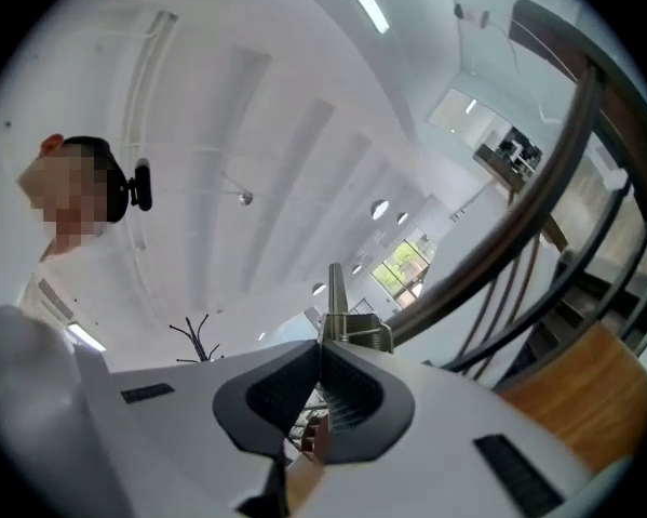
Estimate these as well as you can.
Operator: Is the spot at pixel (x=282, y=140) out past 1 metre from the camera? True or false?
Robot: true
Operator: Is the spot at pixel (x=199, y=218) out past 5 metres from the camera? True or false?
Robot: false
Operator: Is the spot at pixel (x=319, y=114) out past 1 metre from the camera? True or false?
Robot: true
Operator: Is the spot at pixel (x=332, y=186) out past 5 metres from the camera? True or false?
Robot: false
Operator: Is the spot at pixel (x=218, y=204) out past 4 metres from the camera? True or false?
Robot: false
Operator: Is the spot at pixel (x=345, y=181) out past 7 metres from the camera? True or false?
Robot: false
